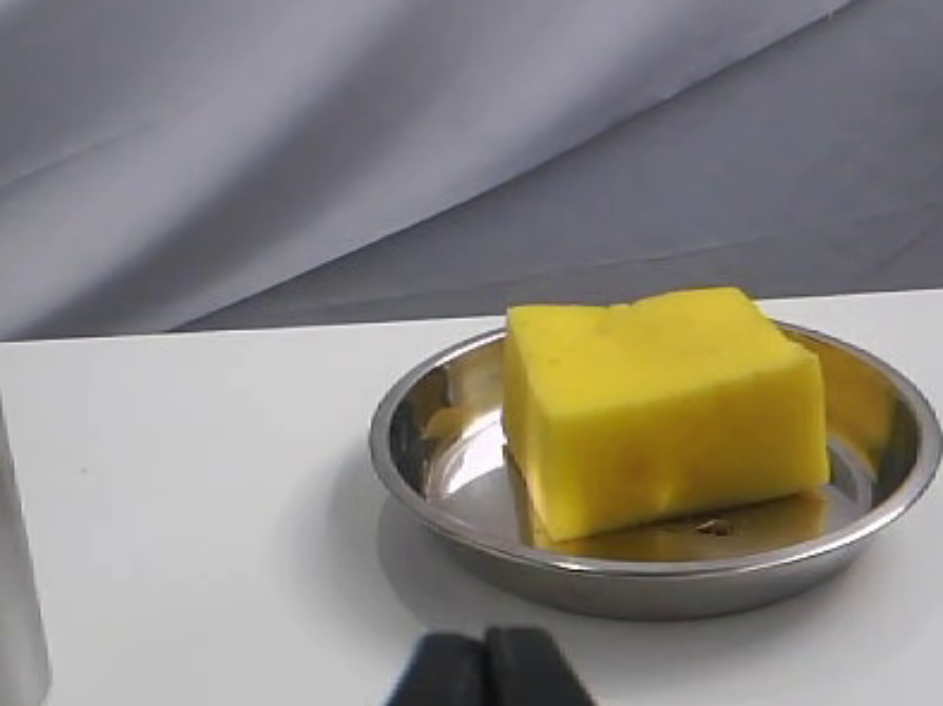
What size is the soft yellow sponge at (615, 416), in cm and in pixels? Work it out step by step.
Real size ≈ 13.7 cm
Endpoints: (503, 427), (823, 396)
Apparent size = √((823 − 503)² + (427 − 396)²) = 321 px
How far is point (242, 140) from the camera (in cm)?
102.3
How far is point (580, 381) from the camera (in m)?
0.47
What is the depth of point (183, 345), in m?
0.69
